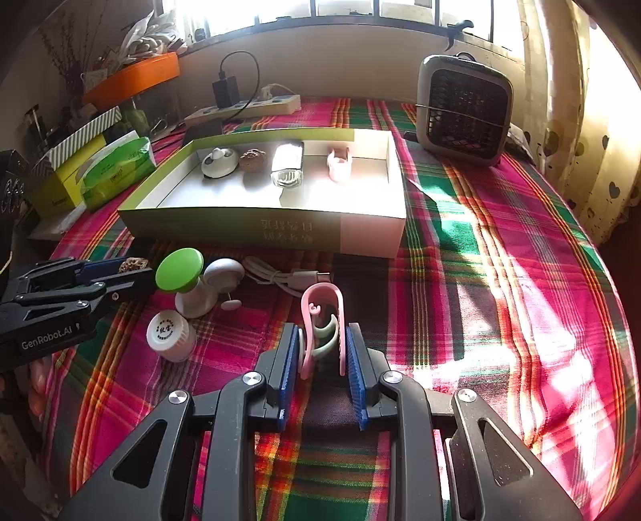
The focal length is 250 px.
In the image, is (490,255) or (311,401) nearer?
(311,401)

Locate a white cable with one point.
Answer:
[277, 277]

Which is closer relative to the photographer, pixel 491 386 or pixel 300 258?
pixel 491 386

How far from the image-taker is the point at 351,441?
0.305 ft

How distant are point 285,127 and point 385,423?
1.253 ft

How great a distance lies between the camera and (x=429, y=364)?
11.3cm

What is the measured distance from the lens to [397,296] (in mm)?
141

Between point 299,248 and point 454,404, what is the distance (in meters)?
0.13

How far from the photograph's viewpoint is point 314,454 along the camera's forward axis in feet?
0.29

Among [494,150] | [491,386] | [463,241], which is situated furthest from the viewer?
[494,150]

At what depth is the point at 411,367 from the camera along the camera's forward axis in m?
0.11

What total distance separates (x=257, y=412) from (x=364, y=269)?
111 mm

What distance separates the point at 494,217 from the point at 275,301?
203 mm

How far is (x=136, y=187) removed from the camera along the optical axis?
0.27 m

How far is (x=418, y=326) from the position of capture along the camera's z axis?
0.13m

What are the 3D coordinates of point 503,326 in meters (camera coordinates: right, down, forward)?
(0.116, 0.036, 0.120)

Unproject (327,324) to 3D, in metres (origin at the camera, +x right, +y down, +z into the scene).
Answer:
(0.004, 0.028, 0.124)

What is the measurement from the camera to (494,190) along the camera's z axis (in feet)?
0.70

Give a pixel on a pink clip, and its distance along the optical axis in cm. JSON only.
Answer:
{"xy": [307, 321], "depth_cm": 11.6}
